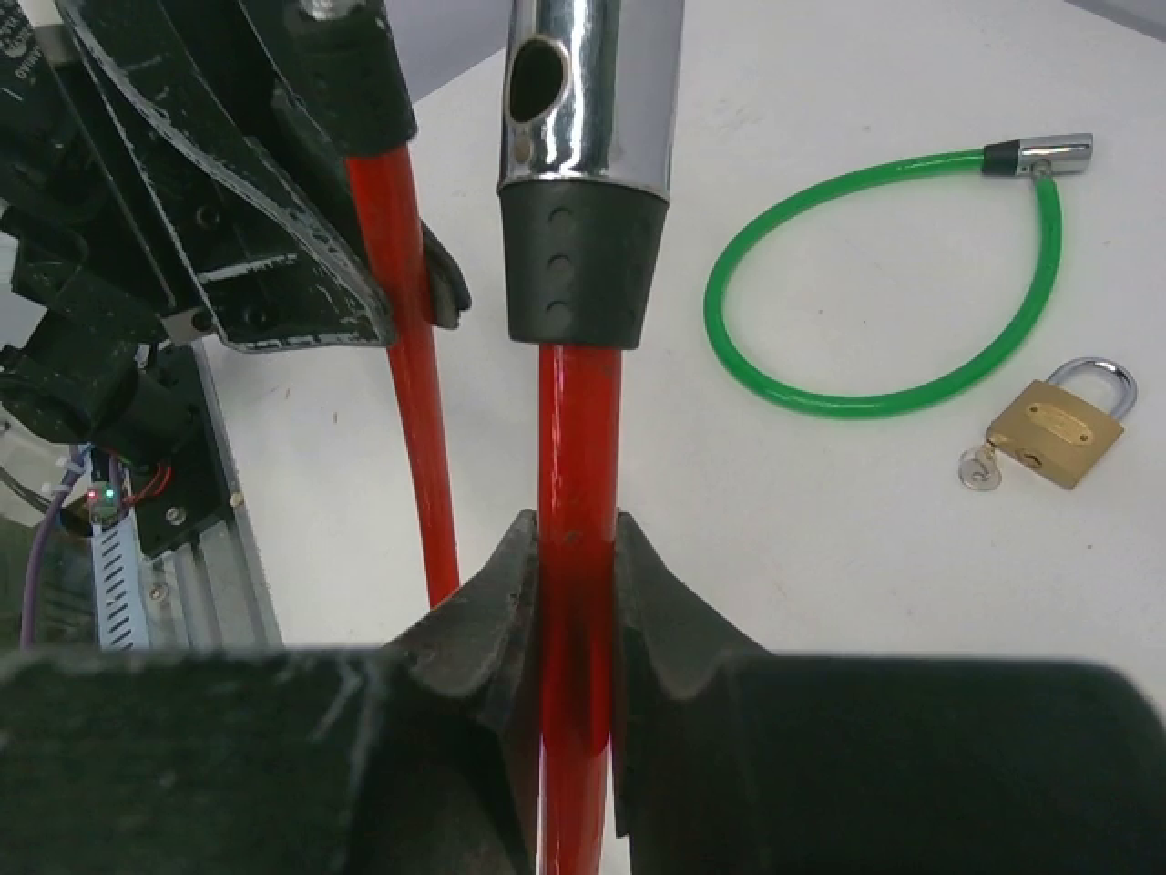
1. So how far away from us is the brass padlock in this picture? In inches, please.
~13.9 in
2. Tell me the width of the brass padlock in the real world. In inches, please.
~1.9 in
